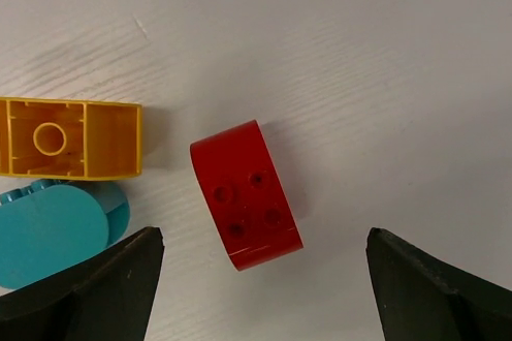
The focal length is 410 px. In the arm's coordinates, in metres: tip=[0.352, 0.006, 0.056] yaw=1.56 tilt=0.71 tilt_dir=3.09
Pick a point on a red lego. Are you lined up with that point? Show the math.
Red lego: at (232, 165)
Going straight down, the gripper lands at: (262, 225)
Offset right in the image ≈ -0.011 m
Offset up in the image ≈ 0.025 m
Image right, in the arm's axes = (cos(yaw), sin(yaw)) = (cos(1.56), sin(1.56)) = (0.011, 1.000)
Image up, in the arm's axes = (-sin(yaw), cos(yaw)) = (-1.000, 0.011)
Move = offset right × image right + offset up × image up = -0.011 × (0.011, 1.000) + 0.025 × (-1.000, 0.011) = (-0.025, -0.011) m
Goal = tip + move = (0.352, 0.006) + (-0.025, -0.011) = (0.327, -0.005) m
Distance to move = √((-0.025)² + (-0.011)²) = 0.027 m
Lined up (within 0.02 m)? 0.027 ≥ 0.02, so no
